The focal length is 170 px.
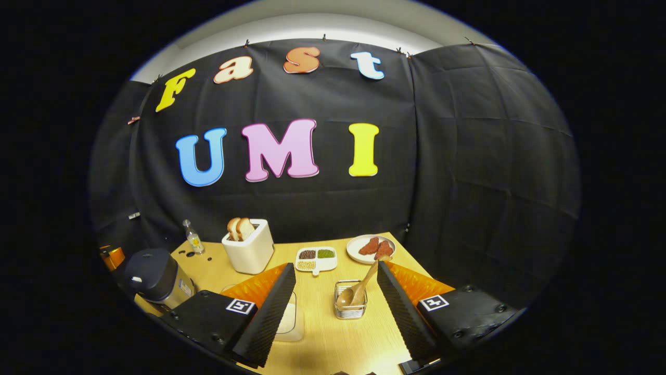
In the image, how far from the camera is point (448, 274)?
28.17 inches

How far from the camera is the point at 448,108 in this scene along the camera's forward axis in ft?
2.179

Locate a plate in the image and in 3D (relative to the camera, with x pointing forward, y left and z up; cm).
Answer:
(354, 249), at (64.5, -8.5, -26.7)

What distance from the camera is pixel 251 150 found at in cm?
70.4

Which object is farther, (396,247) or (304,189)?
(304,189)

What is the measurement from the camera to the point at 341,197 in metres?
0.863

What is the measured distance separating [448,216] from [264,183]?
3.252ft

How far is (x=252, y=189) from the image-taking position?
74.6cm

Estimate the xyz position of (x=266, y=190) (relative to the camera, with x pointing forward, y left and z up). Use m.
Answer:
(0.765, 0.321, 0.008)

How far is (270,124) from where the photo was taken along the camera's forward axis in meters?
0.698

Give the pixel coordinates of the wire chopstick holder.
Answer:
(350, 311)

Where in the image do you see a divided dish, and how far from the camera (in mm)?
(315, 258), 601 mm

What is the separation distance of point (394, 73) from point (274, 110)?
2.656 ft

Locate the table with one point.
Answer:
[322, 338]

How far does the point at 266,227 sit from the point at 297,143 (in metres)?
0.453

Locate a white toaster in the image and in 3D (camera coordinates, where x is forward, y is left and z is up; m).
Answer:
[251,247], at (0.474, 0.269, -0.206)

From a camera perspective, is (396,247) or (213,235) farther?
(213,235)

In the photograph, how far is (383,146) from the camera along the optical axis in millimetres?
860

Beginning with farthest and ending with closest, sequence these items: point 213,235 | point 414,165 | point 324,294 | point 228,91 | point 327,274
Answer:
point 414,165
point 213,235
point 228,91
point 327,274
point 324,294

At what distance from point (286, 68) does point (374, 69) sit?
0.524 metres

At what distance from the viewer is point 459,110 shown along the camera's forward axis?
606 millimetres

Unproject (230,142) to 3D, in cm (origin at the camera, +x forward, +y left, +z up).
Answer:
(66.6, 49.7, 26.7)
